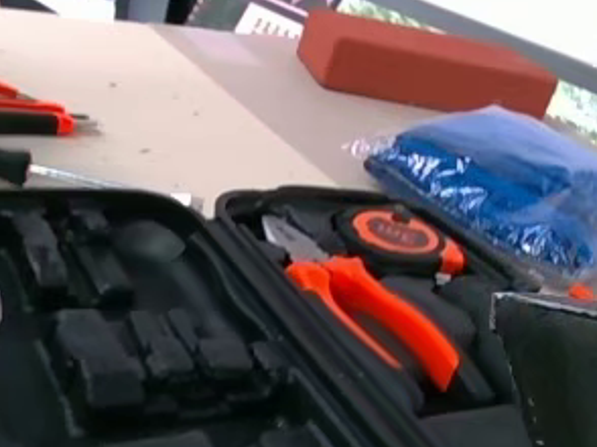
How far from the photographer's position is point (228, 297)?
33.5 cm

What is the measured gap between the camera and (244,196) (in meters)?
0.415

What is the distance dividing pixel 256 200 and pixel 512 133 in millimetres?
224

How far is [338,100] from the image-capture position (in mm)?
740

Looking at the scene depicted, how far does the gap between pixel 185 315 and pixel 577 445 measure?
0.811 feet

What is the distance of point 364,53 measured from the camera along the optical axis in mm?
738

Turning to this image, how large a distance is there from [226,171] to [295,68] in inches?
12.66

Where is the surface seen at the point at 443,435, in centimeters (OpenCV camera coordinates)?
(5.1, 7.6, 28.7)

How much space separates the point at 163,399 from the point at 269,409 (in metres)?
0.040

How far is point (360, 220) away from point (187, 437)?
20.1cm

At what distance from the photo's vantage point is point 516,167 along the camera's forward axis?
0.528 meters

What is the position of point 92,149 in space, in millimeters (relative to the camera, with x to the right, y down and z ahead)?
(-130, -47, 500)

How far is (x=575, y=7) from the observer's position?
3.054ft

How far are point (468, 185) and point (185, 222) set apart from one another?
0.213 meters

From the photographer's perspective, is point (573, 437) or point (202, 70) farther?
point (202, 70)

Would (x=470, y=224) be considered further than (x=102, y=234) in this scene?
Yes

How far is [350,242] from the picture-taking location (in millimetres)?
406

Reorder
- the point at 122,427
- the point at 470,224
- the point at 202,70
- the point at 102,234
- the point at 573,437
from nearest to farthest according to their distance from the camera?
the point at 573,437, the point at 122,427, the point at 102,234, the point at 470,224, the point at 202,70

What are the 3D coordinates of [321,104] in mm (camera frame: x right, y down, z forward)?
(18, -103, 722)

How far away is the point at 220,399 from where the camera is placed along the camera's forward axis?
11.19 inches

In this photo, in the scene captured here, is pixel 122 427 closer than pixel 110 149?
Yes

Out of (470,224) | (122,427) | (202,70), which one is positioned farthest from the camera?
(202,70)

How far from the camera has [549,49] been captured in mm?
943
